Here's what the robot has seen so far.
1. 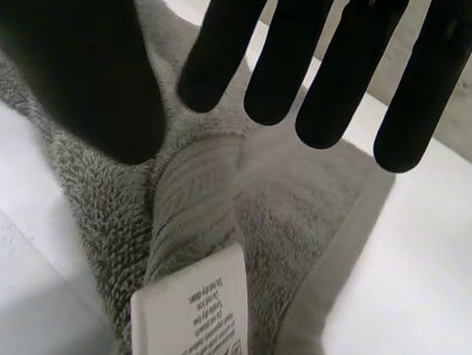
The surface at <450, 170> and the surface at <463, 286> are twenty-five centimetres apart.
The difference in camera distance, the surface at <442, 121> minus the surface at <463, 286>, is thirty-one centimetres.
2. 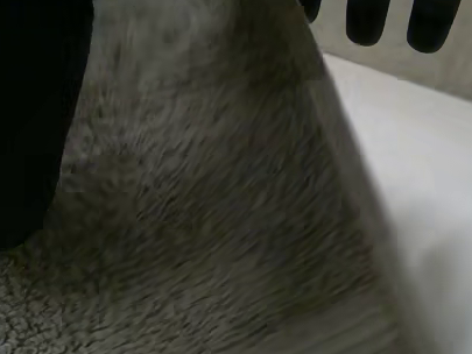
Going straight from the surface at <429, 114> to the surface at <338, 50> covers nineteen centimetres.
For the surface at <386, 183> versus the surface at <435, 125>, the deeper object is the surface at <435, 125>.
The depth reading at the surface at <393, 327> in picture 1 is twenty-two centimetres.
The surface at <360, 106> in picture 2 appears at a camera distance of fifty centimetres.
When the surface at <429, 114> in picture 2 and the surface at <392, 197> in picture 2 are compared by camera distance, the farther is the surface at <429, 114> in picture 2.
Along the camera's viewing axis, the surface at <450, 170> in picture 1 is forty-nine centimetres out.
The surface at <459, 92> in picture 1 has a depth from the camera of fifty-six centimetres.
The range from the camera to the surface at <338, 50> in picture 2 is sixty-three centimetres.
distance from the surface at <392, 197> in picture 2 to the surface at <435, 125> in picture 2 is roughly thirteen centimetres
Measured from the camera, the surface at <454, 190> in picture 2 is thirty-nine centimetres away.
